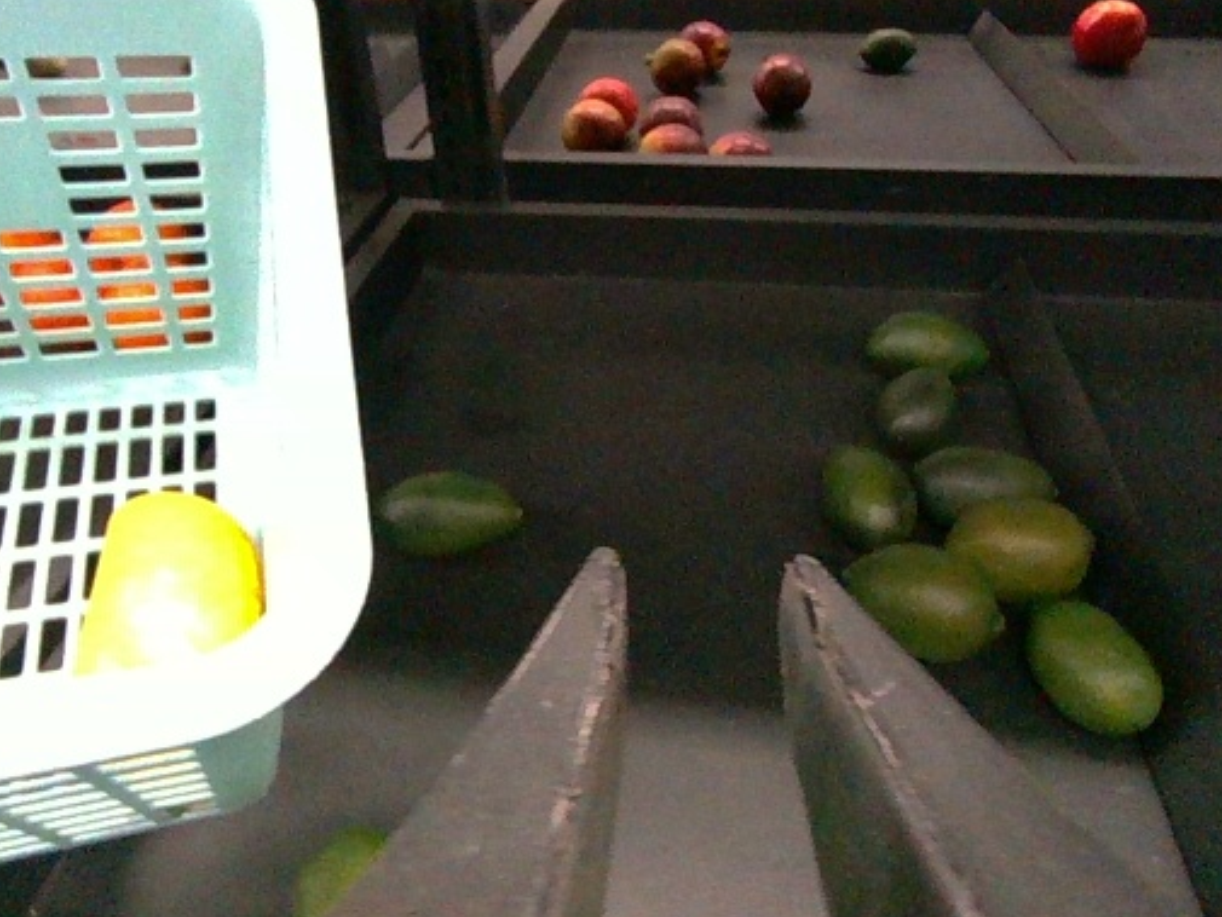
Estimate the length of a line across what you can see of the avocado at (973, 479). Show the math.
True size ~ 8.4 cm
Endpoints: (917, 494), (1037, 463)
Apparent size = sqrt((1037 - 917)**2 + (494 - 463)**2) = 124 px
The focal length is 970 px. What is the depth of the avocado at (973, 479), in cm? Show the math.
Distance = focal length * true size / apparent size = 970 * 8.4 / 124 = 65.7 cm
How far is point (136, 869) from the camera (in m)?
0.464
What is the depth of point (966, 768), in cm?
6.9
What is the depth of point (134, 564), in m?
0.334
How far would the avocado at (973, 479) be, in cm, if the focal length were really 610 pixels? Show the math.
Distance = focal length * true size / apparent size = 610 * 8.4 / 124 = 41.3 cm
